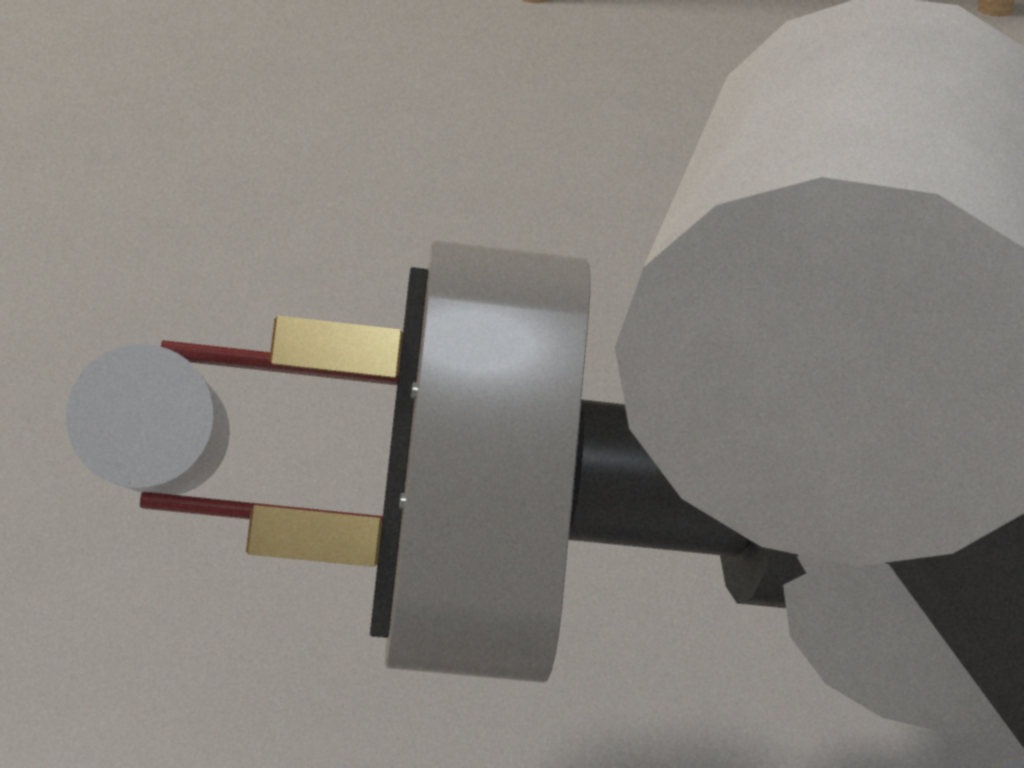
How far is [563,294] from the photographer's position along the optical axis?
43.1 centimetres

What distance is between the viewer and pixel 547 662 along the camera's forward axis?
1.383ft

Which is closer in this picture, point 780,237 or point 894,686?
point 780,237

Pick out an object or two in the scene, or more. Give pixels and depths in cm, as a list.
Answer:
- cylinder [147, 421]: 41.4 cm

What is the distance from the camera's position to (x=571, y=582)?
0.595m

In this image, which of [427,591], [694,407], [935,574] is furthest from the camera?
[427,591]

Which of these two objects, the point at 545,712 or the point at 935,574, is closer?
the point at 935,574

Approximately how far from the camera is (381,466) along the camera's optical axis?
0.658 m

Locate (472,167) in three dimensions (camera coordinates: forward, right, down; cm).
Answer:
(91.3, -2.6, -14.1)

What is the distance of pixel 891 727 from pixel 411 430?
0.752 feet

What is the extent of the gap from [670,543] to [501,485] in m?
0.062

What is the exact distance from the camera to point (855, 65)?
0.318 metres

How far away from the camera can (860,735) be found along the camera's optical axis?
528 mm

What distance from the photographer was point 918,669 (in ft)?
1.435

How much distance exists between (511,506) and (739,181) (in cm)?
16.1

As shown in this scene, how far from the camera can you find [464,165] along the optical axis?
3.002 ft

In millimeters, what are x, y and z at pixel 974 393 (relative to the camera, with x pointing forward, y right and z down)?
(289, 96, 2)

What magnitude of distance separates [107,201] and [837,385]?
0.666 meters
